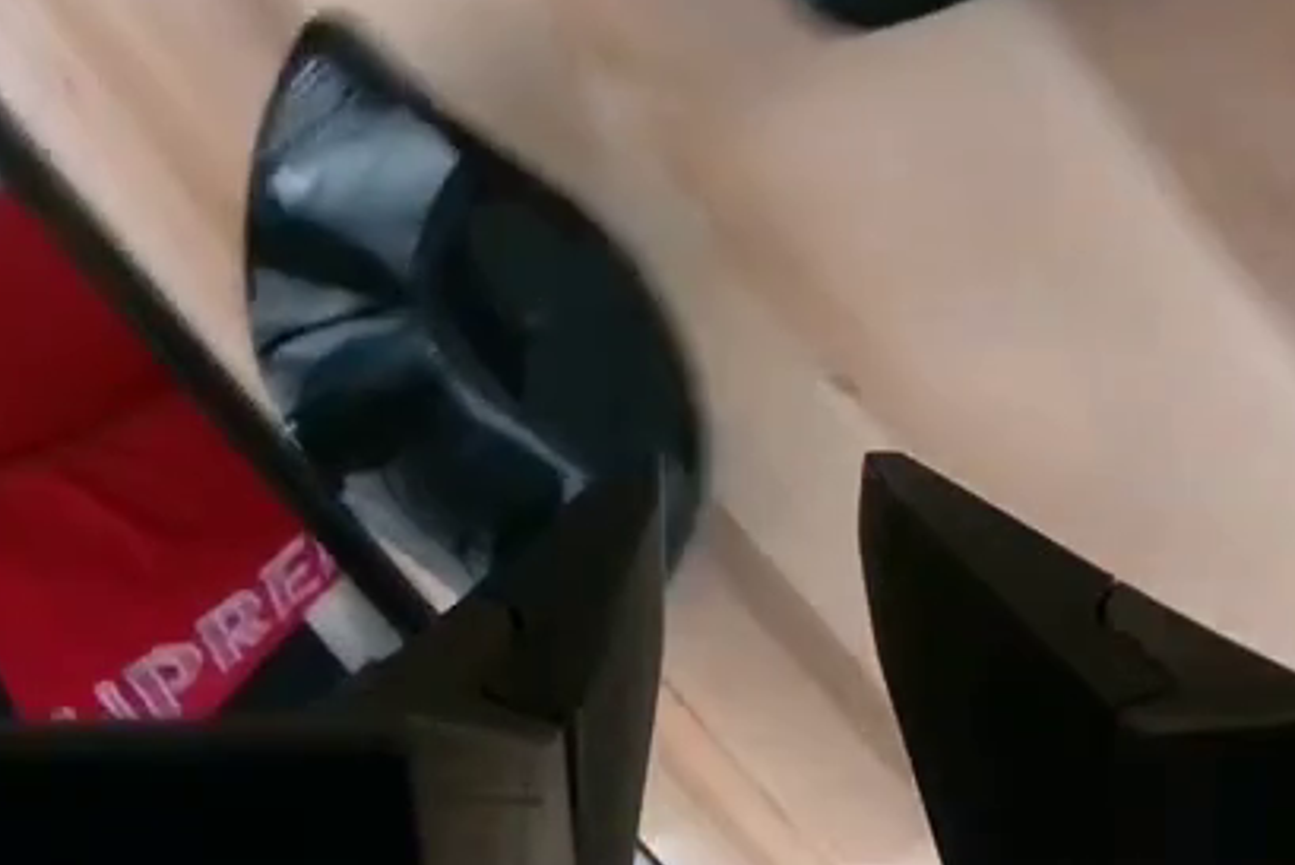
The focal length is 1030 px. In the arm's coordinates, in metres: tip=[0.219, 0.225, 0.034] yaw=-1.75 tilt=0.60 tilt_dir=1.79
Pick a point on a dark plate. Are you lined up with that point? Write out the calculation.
Dark plate: pixel (451, 346)
Going straight down, the gripper lands at: (917, 315)
Error right in the image ≈ -0.064 m
Error up in the image ≈ -0.016 m
Image right, in the arm's axes = (cos(yaw), sin(yaw)) = (cos(-1.75), sin(-1.75)) = (-0.178, -0.984)
Image up, in the arm's axes = (-sin(yaw), cos(yaw)) = (0.984, -0.178)
Move = error right × image right + error up × image up = -0.064 × (-0.178, -0.984) + (-0.016) × (0.984, -0.178) = (-0.004, 0.066) m
New position = tip + move = (0.219, 0.225) + (-0.004, 0.066) = (0.215, 0.291) m
Distance to move = √((-0.004)² + 0.066²) = 0.066 m
Lined up (within 0.02 m)? 0.066 ≥ 0.02, so no
